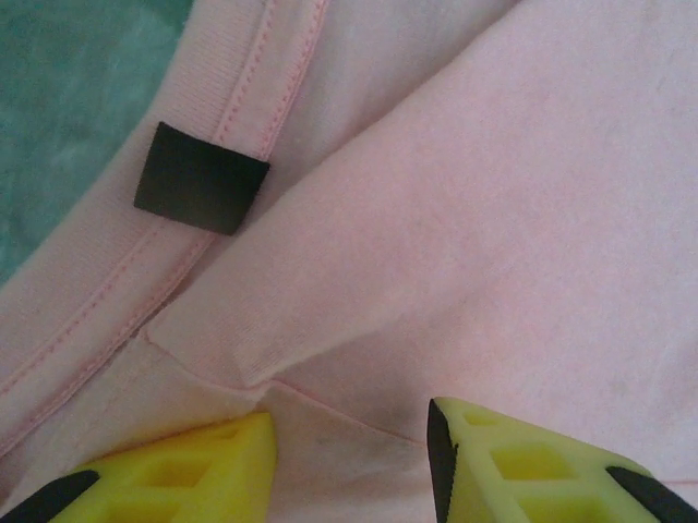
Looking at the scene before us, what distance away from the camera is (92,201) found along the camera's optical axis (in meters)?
0.081

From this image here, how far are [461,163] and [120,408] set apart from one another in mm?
83

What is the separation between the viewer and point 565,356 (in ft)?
0.382

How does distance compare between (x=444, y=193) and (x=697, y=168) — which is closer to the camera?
(x=444, y=193)

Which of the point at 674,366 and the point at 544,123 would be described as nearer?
the point at 544,123

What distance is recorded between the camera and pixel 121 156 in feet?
0.264

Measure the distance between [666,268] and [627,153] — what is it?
3.7 cm

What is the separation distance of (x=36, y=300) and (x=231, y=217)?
0.130ft

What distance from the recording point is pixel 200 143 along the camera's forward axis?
79 millimetres

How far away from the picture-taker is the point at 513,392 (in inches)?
4.44

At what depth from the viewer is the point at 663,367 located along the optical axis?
0.127 m

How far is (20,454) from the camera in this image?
84mm

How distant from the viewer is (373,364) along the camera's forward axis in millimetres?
96

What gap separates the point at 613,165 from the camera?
111mm

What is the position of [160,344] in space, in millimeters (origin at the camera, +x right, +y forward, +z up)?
(-34, 79, -15)

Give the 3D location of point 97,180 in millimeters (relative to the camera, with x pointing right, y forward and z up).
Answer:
(-47, 81, 16)

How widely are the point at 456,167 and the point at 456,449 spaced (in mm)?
57

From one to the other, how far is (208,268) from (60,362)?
0.033 metres

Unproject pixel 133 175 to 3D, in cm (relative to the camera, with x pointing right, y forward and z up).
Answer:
(-3.9, 8.0, 1.6)

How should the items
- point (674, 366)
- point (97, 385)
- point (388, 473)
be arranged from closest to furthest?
point (97, 385), point (388, 473), point (674, 366)

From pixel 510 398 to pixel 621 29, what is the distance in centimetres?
9.7

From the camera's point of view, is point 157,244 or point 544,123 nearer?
point 157,244

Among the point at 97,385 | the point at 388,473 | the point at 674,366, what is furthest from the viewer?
the point at 674,366
